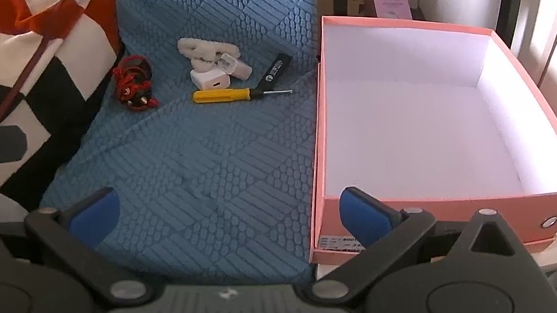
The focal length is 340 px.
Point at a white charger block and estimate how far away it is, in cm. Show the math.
Position in the image: (213, 79)
Endpoints: (191, 79), (229, 77)
Apparent size = sqrt((229 - 191)**2 + (79 - 77)**2) = 38 px
Physical size ~ 6.3 cm
Depth = focal length * physical size / apparent size = 340 * 6.3 / 38 = 56.4 cm
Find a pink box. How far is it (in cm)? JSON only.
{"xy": [432, 117], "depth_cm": 45.3}
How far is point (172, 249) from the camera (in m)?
0.382
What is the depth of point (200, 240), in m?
0.386
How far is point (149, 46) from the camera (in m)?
0.596
